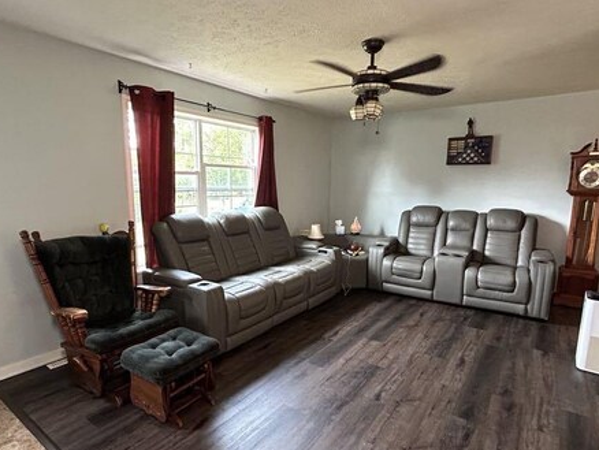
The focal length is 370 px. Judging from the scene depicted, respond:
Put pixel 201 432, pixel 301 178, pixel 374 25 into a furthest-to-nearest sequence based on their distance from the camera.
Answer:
pixel 301 178 → pixel 374 25 → pixel 201 432

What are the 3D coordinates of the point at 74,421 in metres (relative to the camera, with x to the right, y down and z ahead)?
(-1.31, 1.14, 2.06)

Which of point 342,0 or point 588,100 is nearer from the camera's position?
point 342,0

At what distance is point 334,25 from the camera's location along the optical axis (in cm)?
242

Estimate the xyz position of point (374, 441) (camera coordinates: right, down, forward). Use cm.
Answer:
(40, 117, 198)

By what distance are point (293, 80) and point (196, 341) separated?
2.60m

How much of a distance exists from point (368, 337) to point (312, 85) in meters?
2.54

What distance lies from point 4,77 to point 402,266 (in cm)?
400

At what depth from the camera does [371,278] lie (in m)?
4.64

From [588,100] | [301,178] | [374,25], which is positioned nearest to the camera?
[374,25]

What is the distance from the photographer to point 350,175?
5.83 m

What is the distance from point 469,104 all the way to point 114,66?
13.3 feet

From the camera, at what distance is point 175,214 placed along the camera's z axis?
11.6 ft

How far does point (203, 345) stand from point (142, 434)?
561 millimetres

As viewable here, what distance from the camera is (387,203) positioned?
5.54 m

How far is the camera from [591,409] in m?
2.31

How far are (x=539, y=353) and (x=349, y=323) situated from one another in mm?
1576

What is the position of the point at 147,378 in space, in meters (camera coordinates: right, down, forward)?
(-0.86, 0.86, 2.03)

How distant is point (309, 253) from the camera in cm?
455

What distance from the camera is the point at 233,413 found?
86.0 inches

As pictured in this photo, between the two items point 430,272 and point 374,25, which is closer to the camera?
point 374,25

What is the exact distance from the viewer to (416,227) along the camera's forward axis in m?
4.92

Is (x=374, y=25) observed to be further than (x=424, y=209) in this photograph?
No
